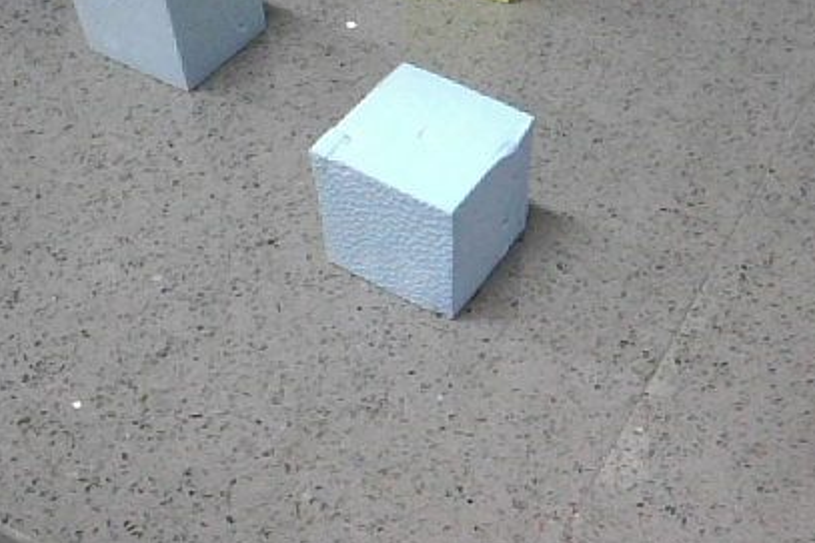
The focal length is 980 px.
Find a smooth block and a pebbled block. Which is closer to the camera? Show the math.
Smooth block: pixel (165, 5), depth ≈ 42.1 cm
Pebbled block: pixel (423, 187), depth ≈ 34.7 cm
Depths: 34.7 < 42.1
Closer to the camera: pebbled block
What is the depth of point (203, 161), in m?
0.433
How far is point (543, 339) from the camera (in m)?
0.388
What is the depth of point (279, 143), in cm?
44.2
